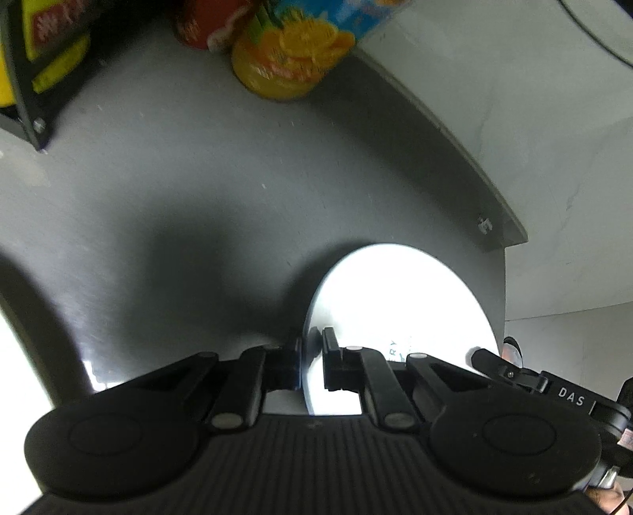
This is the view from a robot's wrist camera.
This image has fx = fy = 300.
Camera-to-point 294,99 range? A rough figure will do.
23 centimetres.
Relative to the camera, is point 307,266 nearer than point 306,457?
No.
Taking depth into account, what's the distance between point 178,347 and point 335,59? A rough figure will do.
22 centimetres.
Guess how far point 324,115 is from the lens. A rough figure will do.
24 centimetres.
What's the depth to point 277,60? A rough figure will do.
17 centimetres.
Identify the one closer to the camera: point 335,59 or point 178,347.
Point 178,347.
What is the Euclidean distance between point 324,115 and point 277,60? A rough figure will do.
8 centimetres.
